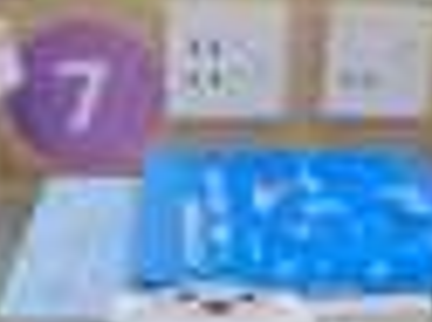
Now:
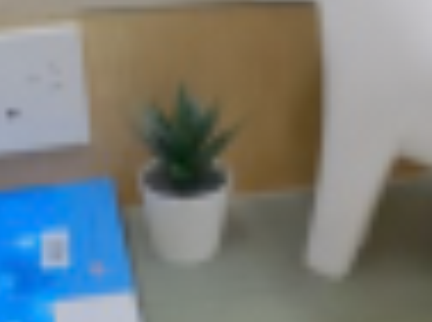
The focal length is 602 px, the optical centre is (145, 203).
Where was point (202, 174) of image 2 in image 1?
out of view
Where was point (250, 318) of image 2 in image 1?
out of view
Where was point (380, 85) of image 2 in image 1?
out of view
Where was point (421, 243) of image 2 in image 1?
out of view
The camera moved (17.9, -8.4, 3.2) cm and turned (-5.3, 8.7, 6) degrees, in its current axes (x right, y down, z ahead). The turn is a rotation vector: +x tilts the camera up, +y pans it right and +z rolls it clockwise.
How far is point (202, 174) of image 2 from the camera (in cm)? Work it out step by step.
Match in image 1: out of view, so can't triangulate
Depth by eye ≈ 39.4 cm
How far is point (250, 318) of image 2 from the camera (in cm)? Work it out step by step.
Match in image 1: out of view, so can't triangulate
Depth by eye ≈ 35.8 cm
